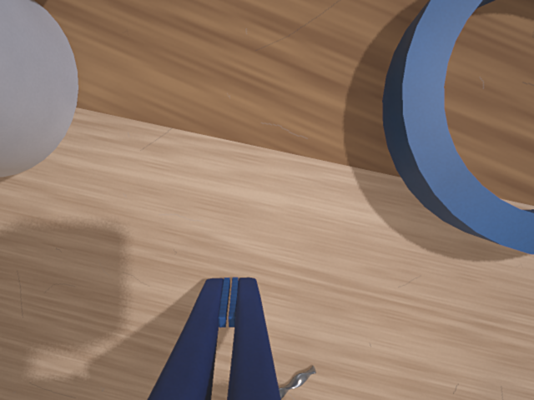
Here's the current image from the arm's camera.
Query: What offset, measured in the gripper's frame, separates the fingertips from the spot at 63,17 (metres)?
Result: 0.06m to the left, 0.09m up, 0.04m forward.
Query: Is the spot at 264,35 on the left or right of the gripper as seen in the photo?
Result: Right.
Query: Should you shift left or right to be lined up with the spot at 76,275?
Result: Left.
